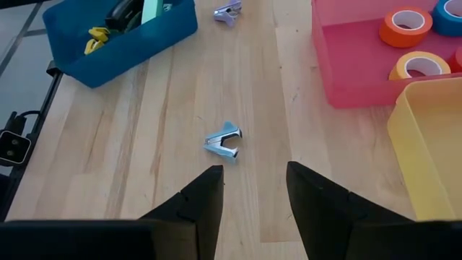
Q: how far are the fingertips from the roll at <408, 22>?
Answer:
0.403 m.
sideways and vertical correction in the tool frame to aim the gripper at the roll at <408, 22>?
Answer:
0.259 m right / 0.088 m up.
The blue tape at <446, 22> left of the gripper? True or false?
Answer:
False.
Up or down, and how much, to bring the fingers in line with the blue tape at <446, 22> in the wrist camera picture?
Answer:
0.086 m up.
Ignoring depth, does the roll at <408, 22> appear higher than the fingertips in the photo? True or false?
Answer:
True.
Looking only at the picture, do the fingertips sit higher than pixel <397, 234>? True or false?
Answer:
True.
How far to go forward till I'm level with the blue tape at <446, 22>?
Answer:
0.279 m.
